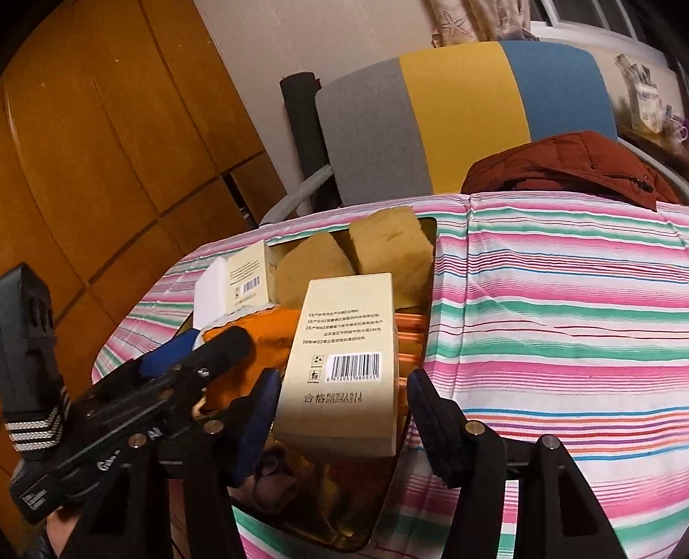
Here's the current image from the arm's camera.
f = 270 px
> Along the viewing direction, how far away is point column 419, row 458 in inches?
5.5 in
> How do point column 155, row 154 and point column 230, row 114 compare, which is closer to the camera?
Point column 155, row 154
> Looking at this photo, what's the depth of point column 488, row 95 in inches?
24.6 in
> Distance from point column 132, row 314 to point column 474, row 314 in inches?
32.0 in
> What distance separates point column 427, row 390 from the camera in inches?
3.6 in
